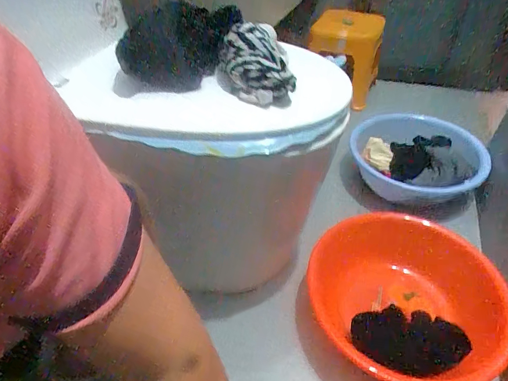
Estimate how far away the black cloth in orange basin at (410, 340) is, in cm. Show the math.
Edge pixels: (352, 317), (462, 360)
True size ≈ 20.9 cm
Size in pixels = √((462 - 352)² + (360 - 317)²) = 118 px
Focal length ≈ 340 px
Depth = focal length × true size / size in pixels = 340 × 20.9 / 118 = 60.2 cm
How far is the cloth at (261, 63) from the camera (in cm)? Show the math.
Edge pixels: (259, 22), (259, 106)
True size ≈ 12.5 cm
Size in pixels = 106 - 22 = 84 px
Depth = focal length × true size / size in pixels = 340 × 12.5 / 84 = 50.6 cm
